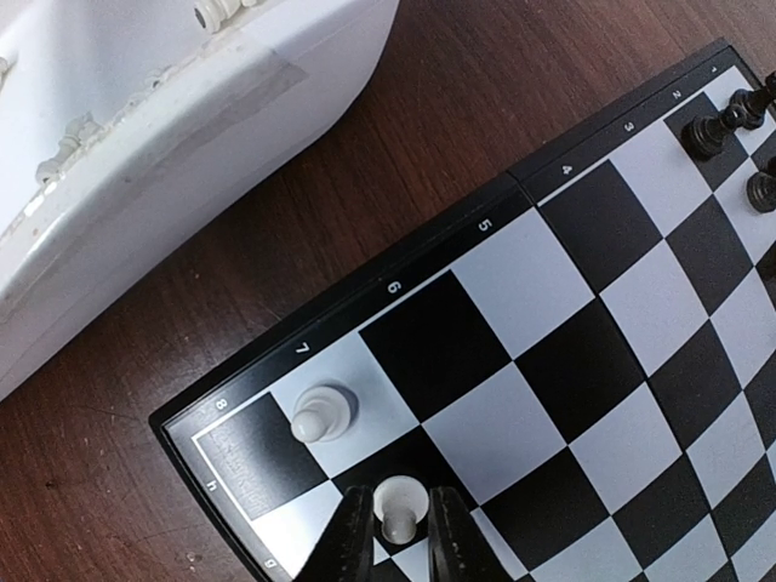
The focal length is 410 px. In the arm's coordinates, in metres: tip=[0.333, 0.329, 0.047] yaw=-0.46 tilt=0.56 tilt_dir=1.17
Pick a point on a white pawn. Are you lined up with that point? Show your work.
White pawn: at (395, 497)
Spot straight below the gripper: (402, 496)
Gap right in the picture ~ -0.001 m
Gap up in the picture ~ -0.002 m
Picture right, in the arm's axes = (cos(yaw), sin(yaw)) = (cos(-0.46), sin(-0.46)) = (0.896, -0.444)
Picture up, in the arm's axes = (-sin(yaw), cos(yaw)) = (0.444, 0.896)
Move = gap right * picture right + gap up * picture up = -0.001 * (0.896, -0.444) + (-0.002) * (0.444, 0.896) = (-0.002, -0.001) m
New position = tip + move = (0.333, 0.329) + (-0.002, -0.001) = (0.331, 0.328) m
Length of the move = sqrt((-0.002)**2 + (-0.001)**2) = 0.002 m
Lined up (within 0.02 m)? 0.002 < 0.02, so yes
